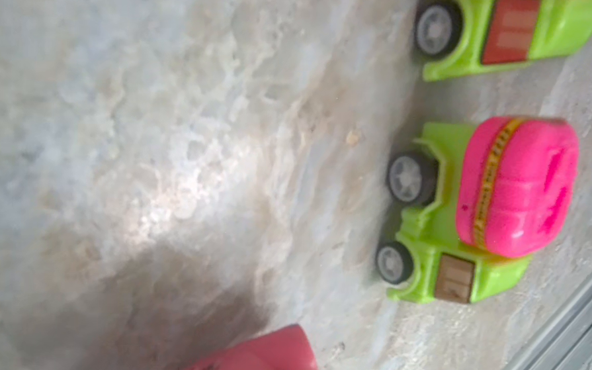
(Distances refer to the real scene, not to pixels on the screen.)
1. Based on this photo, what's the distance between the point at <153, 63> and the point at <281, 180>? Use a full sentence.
The point at <281, 180> lies at a distance from the point at <153, 63> of about 0.037 m.
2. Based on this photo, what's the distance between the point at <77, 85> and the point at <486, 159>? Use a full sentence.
The point at <486, 159> lies at a distance from the point at <77, 85> of about 0.084 m.
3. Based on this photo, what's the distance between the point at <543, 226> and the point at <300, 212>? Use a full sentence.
The point at <300, 212> lies at a distance from the point at <543, 226> of about 0.056 m.
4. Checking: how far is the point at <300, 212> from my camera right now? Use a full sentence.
The distance between the lens and the point at <300, 212> is 0.108 m.
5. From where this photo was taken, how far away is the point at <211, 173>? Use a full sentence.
From where the picture was taken, the point at <211, 173> is about 0.090 m away.
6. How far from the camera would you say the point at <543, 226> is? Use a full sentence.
The point at <543, 226> has a depth from the camera of 0.108 m.
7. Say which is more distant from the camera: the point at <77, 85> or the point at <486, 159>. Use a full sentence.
Of the point at <77, 85> and the point at <486, 159>, the one with the larger depth is the point at <486, 159>.
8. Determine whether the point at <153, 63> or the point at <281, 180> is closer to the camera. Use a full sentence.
Of the point at <153, 63> and the point at <281, 180>, the lower depth value goes to the point at <153, 63>.
